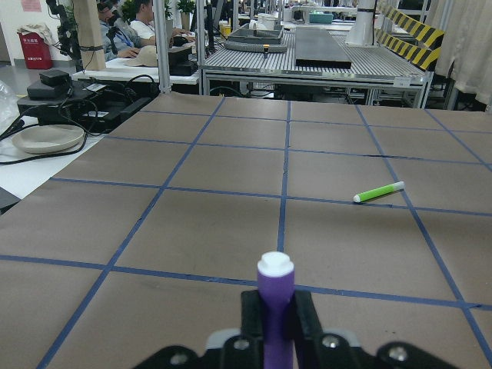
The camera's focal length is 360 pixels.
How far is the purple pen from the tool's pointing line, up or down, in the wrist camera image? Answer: 1.1 inches up
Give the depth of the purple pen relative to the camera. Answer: about 5.6 inches
